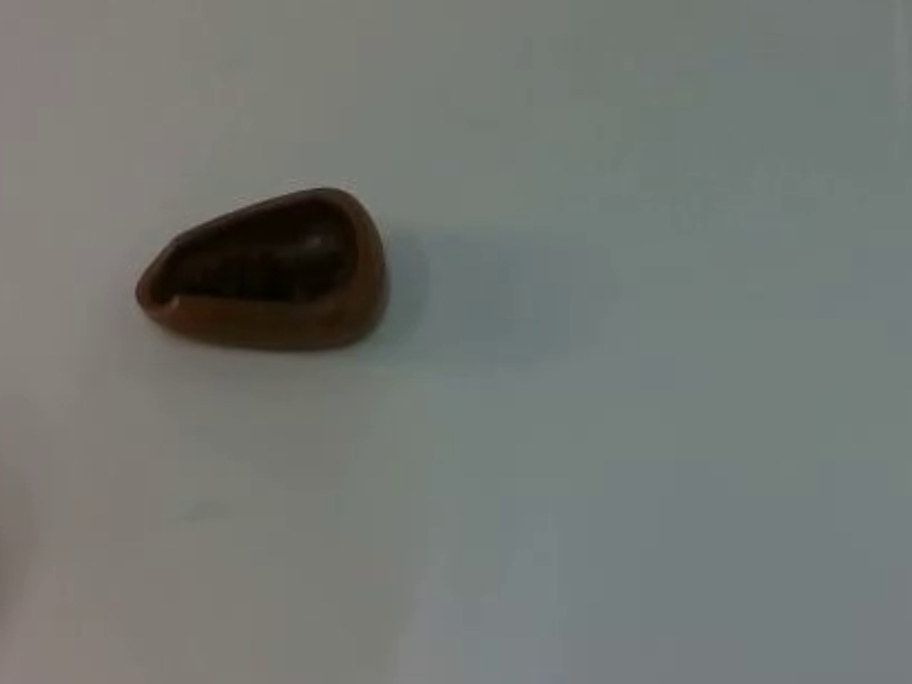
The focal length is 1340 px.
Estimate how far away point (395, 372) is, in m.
0.525
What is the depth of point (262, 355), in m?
0.531
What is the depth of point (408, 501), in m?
0.484
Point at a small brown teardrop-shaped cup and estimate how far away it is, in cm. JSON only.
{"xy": [282, 273], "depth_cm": 53.5}
